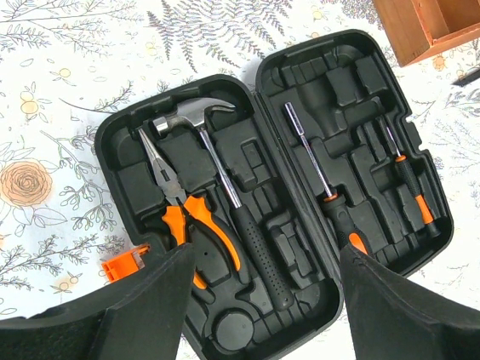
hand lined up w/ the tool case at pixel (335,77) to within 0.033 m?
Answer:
no
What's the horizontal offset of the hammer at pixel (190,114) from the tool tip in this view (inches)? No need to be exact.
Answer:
left 3 in
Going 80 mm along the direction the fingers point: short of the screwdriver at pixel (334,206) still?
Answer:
yes
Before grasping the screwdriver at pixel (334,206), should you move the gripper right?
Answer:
yes
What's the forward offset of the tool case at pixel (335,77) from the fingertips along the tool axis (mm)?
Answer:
~234 mm
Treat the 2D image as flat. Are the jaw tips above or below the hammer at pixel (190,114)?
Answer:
below
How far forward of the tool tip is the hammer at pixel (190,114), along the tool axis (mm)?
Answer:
~168 mm
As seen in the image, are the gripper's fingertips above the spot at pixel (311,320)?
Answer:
yes
